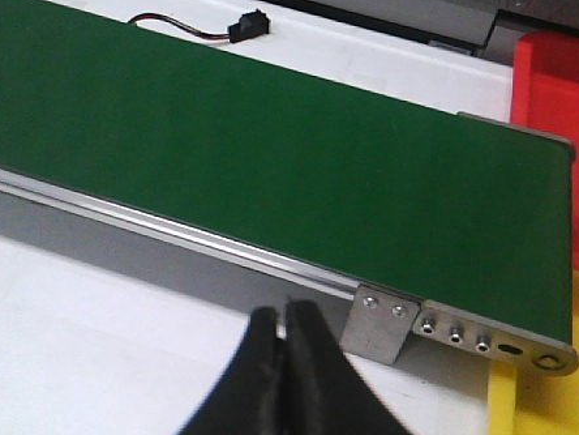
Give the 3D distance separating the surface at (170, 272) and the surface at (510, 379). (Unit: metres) Around 0.21 metres
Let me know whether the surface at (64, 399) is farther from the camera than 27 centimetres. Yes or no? Yes
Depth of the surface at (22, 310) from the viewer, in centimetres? Around 38 centimetres
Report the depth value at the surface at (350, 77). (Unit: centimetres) Around 54 centimetres
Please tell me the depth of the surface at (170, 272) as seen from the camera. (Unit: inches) Around 16 inches
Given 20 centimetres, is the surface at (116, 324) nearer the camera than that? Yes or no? No
